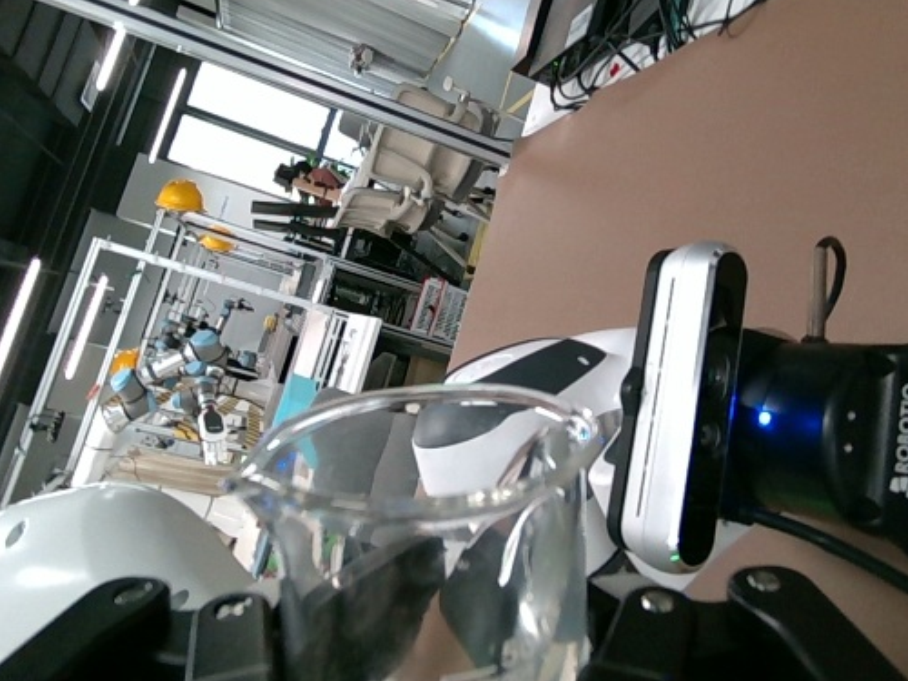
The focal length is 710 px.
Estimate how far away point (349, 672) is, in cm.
9.1
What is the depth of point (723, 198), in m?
0.661
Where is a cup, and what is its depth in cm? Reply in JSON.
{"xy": [418, 509], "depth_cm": 9.8}
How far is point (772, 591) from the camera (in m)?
0.099
